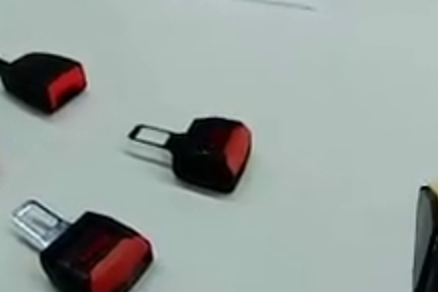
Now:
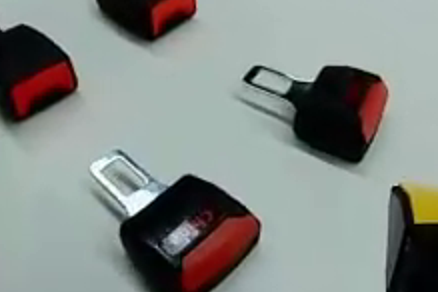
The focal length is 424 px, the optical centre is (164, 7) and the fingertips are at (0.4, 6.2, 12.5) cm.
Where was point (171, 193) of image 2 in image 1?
[76, 226]
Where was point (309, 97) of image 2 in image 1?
[183, 144]
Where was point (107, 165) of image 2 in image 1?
[23, 213]
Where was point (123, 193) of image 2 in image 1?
[38, 233]
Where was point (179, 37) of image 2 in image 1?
[73, 108]
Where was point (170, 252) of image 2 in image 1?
[81, 268]
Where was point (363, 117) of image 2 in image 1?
[228, 155]
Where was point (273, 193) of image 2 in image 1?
[160, 221]
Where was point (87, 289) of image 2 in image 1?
out of view
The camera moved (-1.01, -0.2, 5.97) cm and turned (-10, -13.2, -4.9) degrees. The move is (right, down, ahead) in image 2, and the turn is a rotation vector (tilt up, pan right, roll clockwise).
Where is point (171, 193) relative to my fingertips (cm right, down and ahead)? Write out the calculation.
Match in image 1: (76, 226)
Lens distortion: too large to triangulate
Depth ≈ 17.9 cm
Right of the camera ≈ 0.3 cm
Down from the camera ≈ 8.4 cm
Offset = (right, down, depth) - fingertips = (0.3, 8.4, 17.9) - (0.4, 6.2, 12.5) = (-0.1, 2.2, 5.4) cm
Between the fingers? no
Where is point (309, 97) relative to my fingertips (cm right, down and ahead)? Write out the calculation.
Match in image 1: (183, 144)
Lens distortion: too large to triangulate
Depth ≈ 22.9 cm
Right of the camera ≈ 8.3 cm
Down from the camera ≈ 5.1 cm
Offset = (right, down, depth) - fingertips = (8.3, 5.1, 22.9) - (0.4, 6.2, 12.5) = (7.9, -1.1, 10.4) cm
Between the fingers? no
